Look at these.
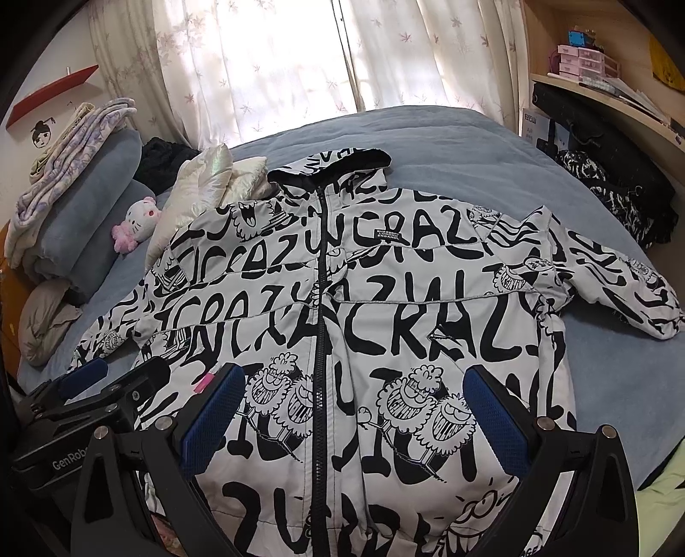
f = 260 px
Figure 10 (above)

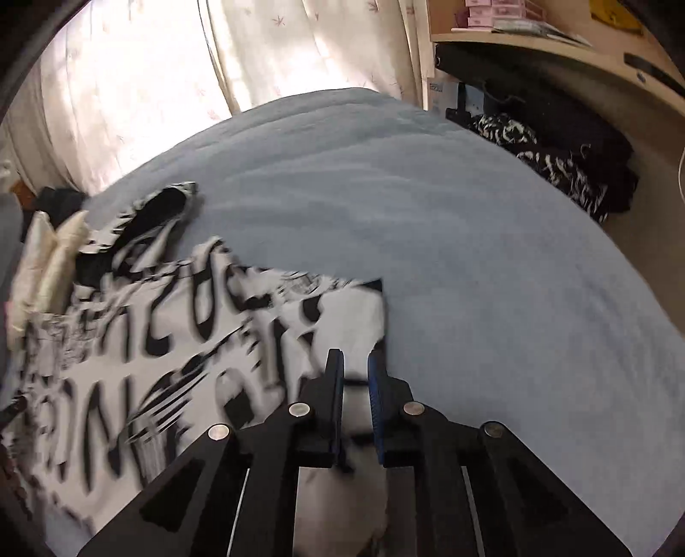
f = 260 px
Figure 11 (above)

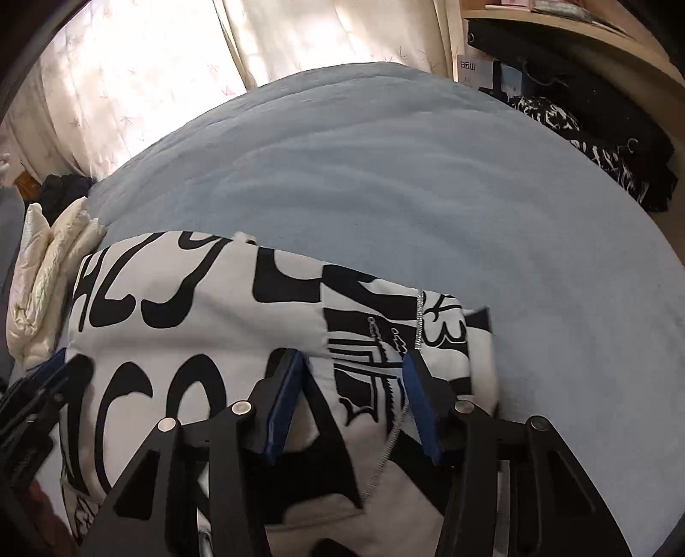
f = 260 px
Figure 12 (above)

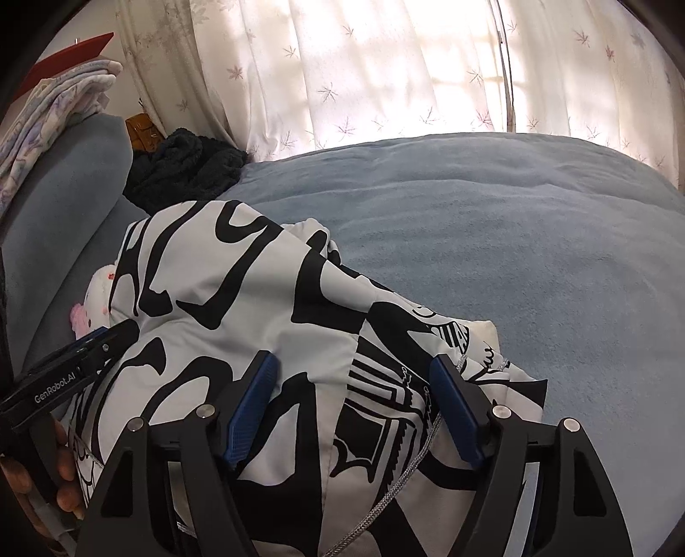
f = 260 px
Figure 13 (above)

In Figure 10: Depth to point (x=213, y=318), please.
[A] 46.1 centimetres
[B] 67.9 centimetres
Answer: [A]
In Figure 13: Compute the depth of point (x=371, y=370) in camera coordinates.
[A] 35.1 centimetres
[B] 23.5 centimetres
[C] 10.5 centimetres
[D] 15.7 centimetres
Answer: [C]
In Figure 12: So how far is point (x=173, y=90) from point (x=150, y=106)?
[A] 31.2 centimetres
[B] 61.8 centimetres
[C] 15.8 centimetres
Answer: [C]
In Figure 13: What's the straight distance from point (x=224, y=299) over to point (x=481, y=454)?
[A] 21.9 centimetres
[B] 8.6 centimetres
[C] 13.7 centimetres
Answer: [C]
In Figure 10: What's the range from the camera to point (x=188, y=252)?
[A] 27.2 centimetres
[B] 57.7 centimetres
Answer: [B]
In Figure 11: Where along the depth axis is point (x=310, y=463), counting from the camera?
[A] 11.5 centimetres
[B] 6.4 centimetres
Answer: [B]
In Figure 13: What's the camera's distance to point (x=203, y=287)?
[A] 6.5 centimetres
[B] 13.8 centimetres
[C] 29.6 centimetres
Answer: [B]
